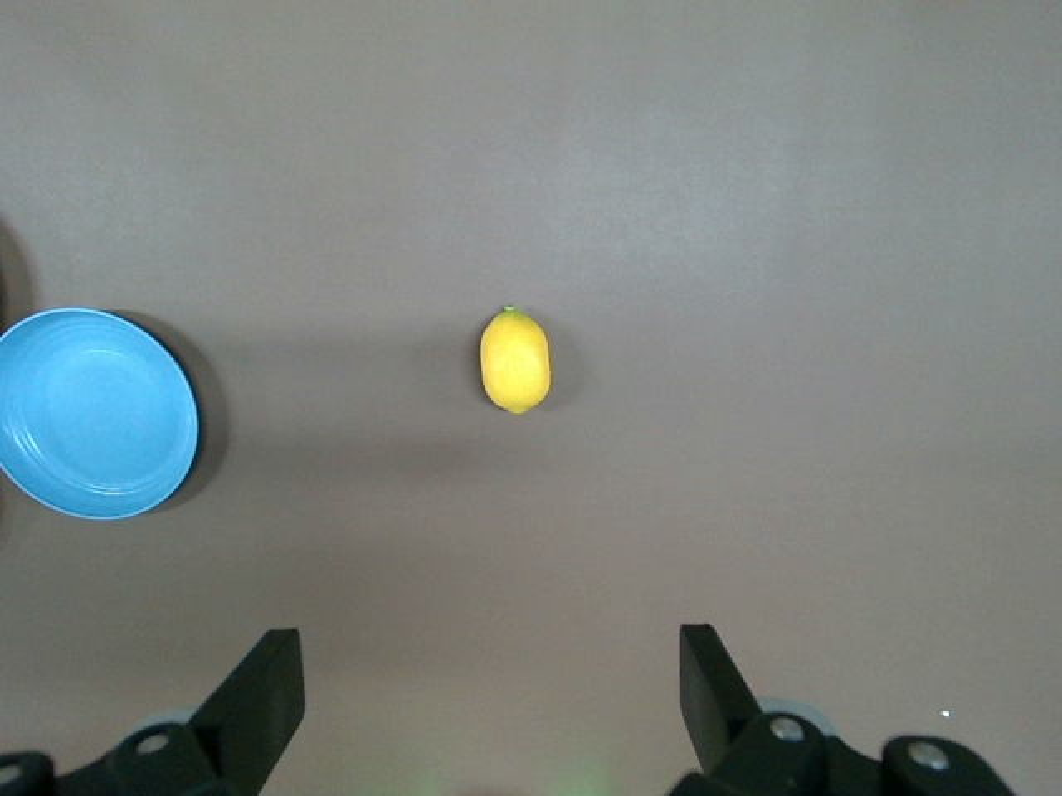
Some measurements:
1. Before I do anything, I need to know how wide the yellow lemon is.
About 61 millimetres
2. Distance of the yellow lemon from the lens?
About 536 millimetres
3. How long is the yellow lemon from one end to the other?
About 90 millimetres
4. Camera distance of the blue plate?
About 596 millimetres
